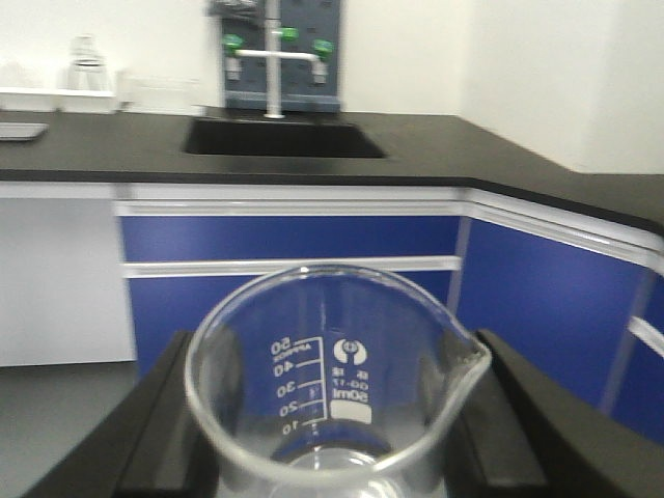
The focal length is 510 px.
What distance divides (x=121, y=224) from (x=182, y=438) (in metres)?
1.07

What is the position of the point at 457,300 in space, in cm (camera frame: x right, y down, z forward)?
(31.4, 17.1, 128.0)

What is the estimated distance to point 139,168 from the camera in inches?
40.97

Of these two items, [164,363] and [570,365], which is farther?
[570,365]

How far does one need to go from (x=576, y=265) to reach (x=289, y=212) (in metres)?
0.62

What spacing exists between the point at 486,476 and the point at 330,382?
5.5 centimetres

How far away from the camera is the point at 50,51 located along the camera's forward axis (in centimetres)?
157.5

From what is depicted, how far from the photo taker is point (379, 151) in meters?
1.34

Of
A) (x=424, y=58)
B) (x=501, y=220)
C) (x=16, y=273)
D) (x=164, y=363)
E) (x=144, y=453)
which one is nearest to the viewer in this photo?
(x=144, y=453)

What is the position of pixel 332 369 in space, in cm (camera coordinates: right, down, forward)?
(0.0, 3.4, 12.5)

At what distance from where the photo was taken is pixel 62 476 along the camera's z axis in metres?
0.07

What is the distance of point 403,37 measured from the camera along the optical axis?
5.764 feet

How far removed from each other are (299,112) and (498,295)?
89.8 centimetres

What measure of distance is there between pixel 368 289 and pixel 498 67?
1.64 m

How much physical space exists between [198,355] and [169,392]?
1.1cm

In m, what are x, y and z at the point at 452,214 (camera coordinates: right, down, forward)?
(0.285, -0.041, 1.200)

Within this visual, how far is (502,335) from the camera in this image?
1171 millimetres

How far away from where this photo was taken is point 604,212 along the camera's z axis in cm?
102.4

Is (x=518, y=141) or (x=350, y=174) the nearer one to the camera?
(x=350, y=174)

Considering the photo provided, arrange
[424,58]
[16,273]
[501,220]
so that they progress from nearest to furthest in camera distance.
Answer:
1. [501,220]
2. [16,273]
3. [424,58]

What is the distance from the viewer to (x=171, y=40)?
162.2 centimetres

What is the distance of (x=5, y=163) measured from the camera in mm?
1012

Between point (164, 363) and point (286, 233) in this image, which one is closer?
point (164, 363)
